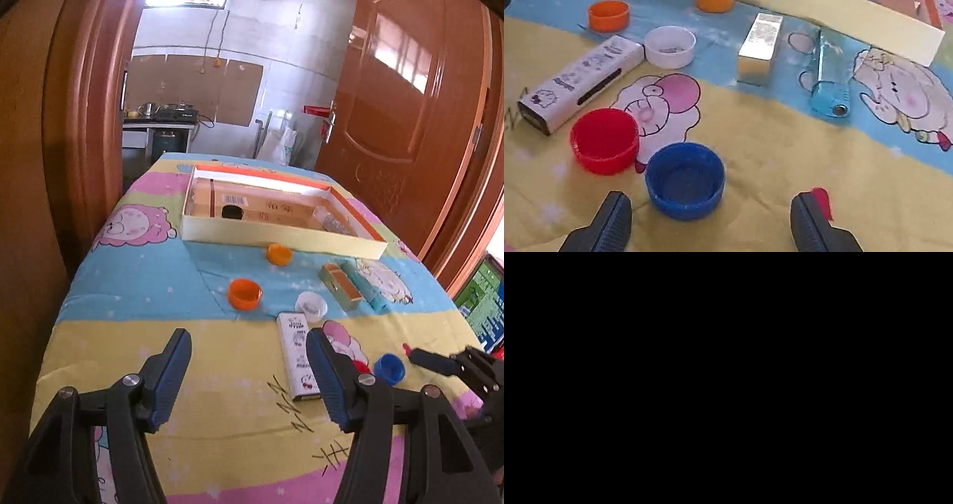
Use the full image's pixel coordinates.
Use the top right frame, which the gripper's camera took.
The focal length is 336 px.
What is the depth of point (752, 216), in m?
0.127
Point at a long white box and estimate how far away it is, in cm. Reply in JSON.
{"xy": [582, 85], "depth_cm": 16.2}
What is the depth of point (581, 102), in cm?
16.2
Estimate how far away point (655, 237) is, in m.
0.117
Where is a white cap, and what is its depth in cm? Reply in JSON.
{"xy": [670, 47], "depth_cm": 20.8}
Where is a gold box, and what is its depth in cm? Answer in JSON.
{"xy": [759, 49], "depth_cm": 18.3}
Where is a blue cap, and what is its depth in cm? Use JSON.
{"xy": [685, 181], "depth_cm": 13.3}
